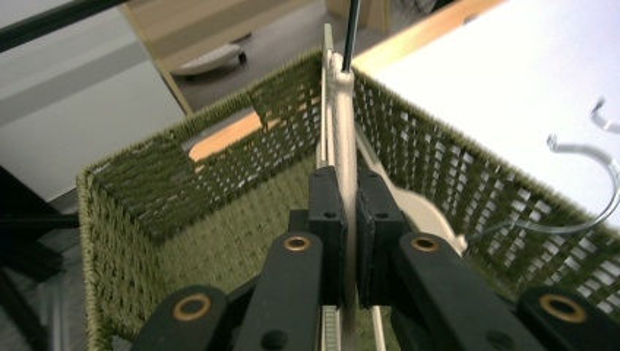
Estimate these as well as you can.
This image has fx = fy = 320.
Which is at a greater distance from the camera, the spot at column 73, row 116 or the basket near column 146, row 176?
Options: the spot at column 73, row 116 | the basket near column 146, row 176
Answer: the spot at column 73, row 116
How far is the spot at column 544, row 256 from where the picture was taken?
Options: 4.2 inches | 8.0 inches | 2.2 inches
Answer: 8.0 inches
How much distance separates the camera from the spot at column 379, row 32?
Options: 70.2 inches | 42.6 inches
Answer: 70.2 inches
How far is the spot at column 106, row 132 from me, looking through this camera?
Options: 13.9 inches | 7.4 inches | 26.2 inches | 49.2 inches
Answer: 49.2 inches
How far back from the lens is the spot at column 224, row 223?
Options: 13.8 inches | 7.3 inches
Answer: 13.8 inches
